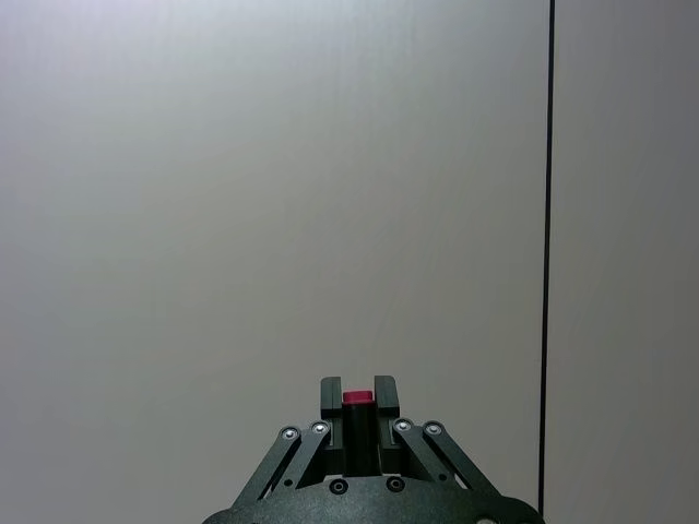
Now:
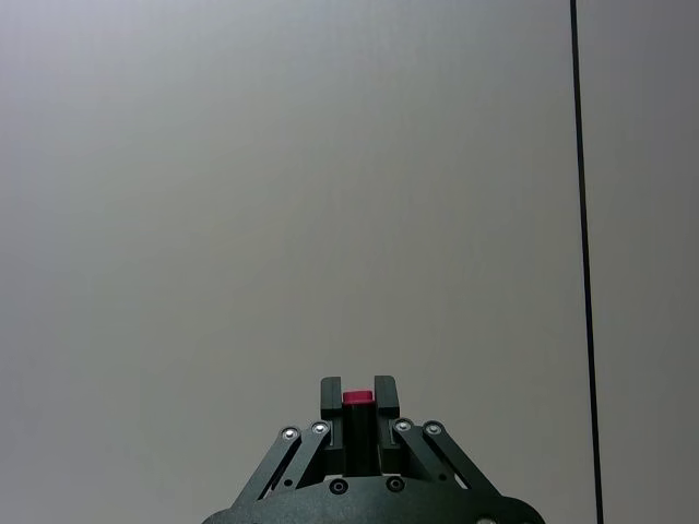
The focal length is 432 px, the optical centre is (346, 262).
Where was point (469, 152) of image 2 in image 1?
[450, 262]
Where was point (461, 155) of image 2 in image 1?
[443, 264]
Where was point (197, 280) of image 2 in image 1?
[184, 346]
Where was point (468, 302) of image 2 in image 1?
[436, 401]
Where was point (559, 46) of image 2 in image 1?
[537, 179]
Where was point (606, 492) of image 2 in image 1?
out of view
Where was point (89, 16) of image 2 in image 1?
[115, 85]
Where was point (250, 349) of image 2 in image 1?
[227, 420]
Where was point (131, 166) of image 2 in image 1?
[135, 228]
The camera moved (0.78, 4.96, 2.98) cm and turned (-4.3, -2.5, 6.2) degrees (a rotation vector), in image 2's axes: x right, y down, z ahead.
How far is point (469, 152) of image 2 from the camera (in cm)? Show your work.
In image 1: (450, 262)
Lens distortion: small
Without the rotation = (450, 262) rotated by (4.3, 2.5, -6.2) degrees = (468, 217)
Disparity in y = 217 - 152 = 65 px
Pixels from centre = 217 - 262 = -45 px
Depth = (focal length × move down - pixels from centre × move ahead) / disparity = (432 × 4.96 - (-45) × 2.98) / 65 = (2142.72 - (-134.1)) / 65 = 2276.82 / 65 = 35.0 cm
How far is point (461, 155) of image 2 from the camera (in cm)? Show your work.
In image 1: (443, 264)
Lens distortion: small
Without the rotation = (443, 264) rotated by (4.3, 2.5, -6.2) degrees = (461, 220)
Disparity in y = 220 - 155 = 65 px
Pixels from centre = 220 - 262 = -42 px
Depth = (focal length × move down - pixels from centre × move ahead) / disparity = (432 × 4.96 - (-42) × 2.98) / 65 = (2142.72 - (-125.16)) / 65 = 2267.88 / 65 = 34.9 cm
